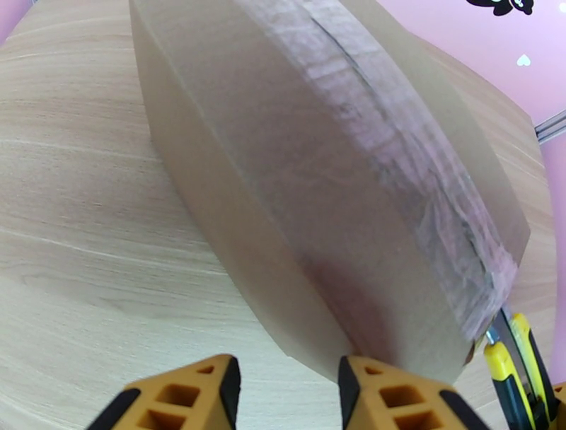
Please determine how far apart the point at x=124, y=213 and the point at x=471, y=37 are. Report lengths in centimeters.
I get 59.3 cm.

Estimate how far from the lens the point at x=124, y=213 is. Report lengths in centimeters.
About 22.4 cm.

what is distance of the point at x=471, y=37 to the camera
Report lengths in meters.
The point at x=471, y=37 sits about 0.371 m away.

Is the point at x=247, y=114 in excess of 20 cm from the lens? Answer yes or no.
No.

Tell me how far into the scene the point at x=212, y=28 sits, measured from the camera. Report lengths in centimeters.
Roughly 8.6 cm.

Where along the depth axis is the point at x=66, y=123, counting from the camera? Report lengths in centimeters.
Roughly 22.0 cm from the viewpoint.

